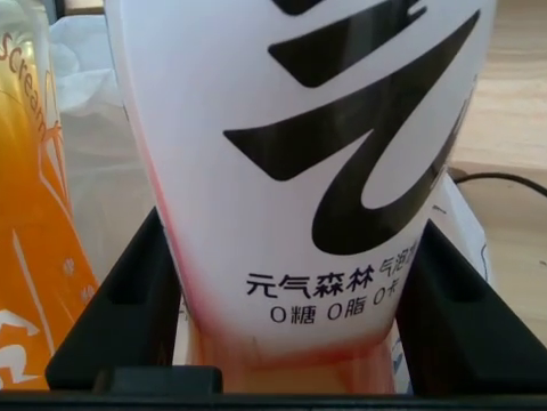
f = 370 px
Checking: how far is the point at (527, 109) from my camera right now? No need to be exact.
32cm

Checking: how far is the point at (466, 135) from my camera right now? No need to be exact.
35cm

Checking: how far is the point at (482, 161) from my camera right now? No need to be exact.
35cm

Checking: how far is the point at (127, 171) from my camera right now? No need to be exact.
19cm

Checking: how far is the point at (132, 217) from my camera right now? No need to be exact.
21cm

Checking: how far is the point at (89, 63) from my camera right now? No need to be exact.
16cm

